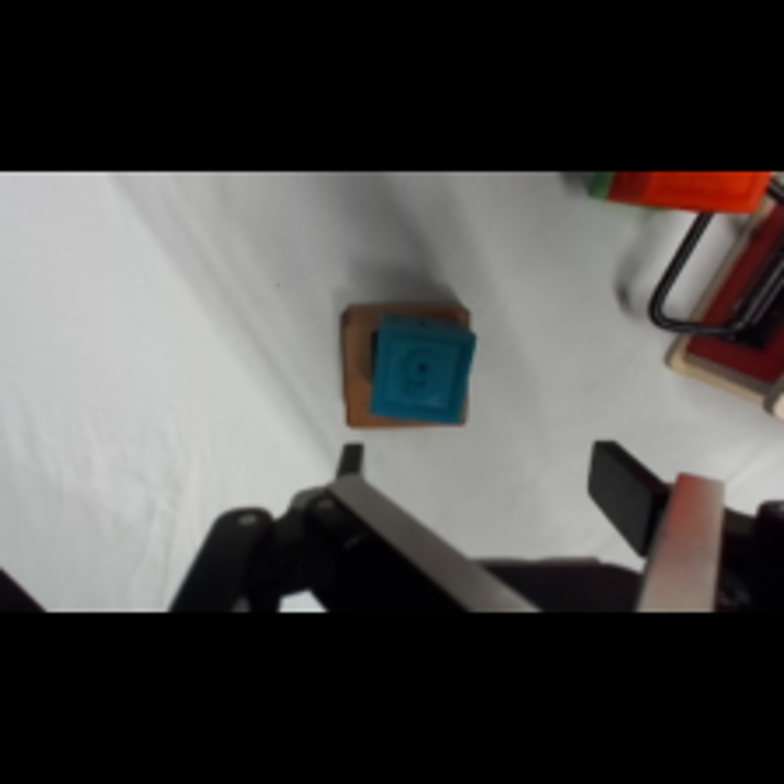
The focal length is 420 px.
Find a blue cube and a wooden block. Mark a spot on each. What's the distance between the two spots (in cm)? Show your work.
Blue cube: at (421, 365), depth ≈ 25.9 cm
Wooden block: at (362, 323), depth ≈ 29.1 cm
Difference across the image ≈ 5.0 cm
Depth difference = 29.1 - 25.9 = 3.2 cm
Straight-line distance = √(difference across the image² + depth difference²) = √(5.0² + 3.2²) = 5.9 cm
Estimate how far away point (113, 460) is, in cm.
36.4
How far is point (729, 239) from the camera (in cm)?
30.7
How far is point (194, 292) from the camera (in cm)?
32.0
